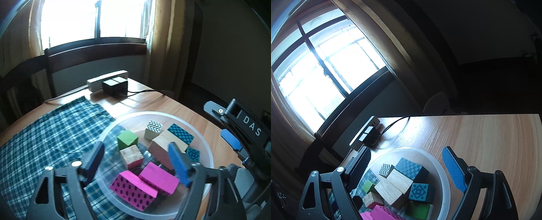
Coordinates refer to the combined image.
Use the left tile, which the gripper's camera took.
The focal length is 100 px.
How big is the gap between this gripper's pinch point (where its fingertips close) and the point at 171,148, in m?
0.049

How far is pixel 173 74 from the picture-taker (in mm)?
1124

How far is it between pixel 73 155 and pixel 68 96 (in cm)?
26.6

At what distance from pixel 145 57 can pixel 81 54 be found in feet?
1.969

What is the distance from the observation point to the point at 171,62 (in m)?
1.009

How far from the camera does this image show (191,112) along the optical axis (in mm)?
319

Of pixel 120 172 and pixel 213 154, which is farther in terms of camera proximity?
pixel 213 154

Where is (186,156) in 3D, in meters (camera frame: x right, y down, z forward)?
(0.045, 0.037, 0.080)

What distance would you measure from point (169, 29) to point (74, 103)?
0.996 meters

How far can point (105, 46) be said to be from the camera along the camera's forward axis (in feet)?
1.969

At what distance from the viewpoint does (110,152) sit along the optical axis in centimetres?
19.4

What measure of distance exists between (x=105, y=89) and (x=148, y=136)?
24.4 centimetres

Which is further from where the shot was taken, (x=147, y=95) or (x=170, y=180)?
(x=147, y=95)

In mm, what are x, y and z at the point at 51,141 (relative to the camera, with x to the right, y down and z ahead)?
(-204, 65, 187)

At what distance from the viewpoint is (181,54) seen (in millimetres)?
1062

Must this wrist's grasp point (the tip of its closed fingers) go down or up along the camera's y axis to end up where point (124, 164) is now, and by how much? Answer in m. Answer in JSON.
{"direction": "down", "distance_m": 0.055}

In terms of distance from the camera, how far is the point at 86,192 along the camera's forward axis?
12.5cm

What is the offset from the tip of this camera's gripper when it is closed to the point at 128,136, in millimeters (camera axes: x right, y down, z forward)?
(-12, 6, 60)

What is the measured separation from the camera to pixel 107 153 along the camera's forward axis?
0.630 ft

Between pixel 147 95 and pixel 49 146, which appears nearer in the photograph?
pixel 49 146

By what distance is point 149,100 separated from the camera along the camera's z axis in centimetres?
35.3

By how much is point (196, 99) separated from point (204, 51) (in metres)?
1.234

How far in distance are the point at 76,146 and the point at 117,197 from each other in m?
0.138

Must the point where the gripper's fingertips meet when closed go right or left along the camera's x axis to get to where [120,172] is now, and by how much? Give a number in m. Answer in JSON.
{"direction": "left", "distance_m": 0.026}

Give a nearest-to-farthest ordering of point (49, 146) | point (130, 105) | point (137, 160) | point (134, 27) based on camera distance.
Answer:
point (137, 160), point (49, 146), point (130, 105), point (134, 27)

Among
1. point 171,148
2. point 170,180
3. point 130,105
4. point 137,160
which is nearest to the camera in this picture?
point 171,148

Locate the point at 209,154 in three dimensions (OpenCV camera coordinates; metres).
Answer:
(0.148, 0.080, 0.160)
